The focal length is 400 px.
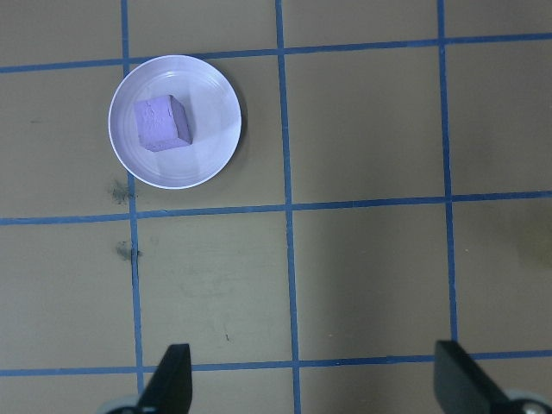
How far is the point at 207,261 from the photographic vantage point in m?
0.61

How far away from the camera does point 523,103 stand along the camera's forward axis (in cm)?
59.8

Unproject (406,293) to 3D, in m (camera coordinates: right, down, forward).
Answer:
(0.189, 0.134, 0.601)

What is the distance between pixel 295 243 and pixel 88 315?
340 mm

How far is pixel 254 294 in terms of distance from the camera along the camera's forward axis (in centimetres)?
60.9

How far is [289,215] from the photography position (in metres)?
0.61

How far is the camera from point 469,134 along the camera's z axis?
60.0cm

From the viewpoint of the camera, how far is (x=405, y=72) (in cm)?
60.5

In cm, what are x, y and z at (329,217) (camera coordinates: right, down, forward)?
(7.3, 2.0, 60.7)

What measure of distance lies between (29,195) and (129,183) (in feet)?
0.53

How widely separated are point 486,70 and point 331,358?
1.621 feet

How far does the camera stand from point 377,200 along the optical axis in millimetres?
604

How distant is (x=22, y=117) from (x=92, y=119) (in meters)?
0.11

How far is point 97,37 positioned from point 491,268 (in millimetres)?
700

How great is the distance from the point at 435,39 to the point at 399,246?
12.55 inches

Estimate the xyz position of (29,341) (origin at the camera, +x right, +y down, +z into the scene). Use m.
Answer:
(-0.393, 0.215, 0.620)

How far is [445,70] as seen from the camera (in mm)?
603

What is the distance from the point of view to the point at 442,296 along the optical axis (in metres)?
0.60
